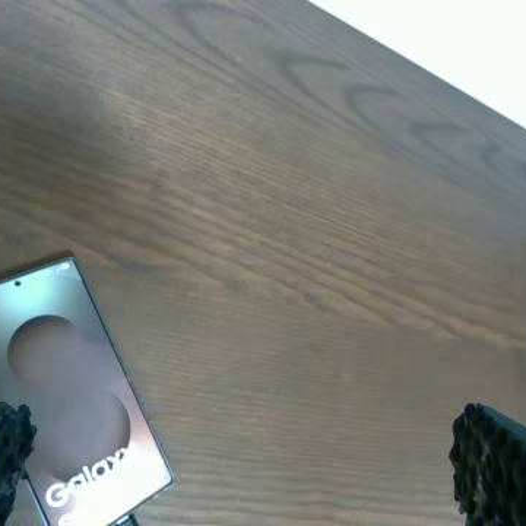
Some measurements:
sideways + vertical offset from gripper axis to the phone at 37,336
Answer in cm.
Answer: Left: 12.5 centimetres, down: 9.4 centimetres
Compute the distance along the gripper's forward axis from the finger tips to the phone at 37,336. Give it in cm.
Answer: 16.8 centimetres
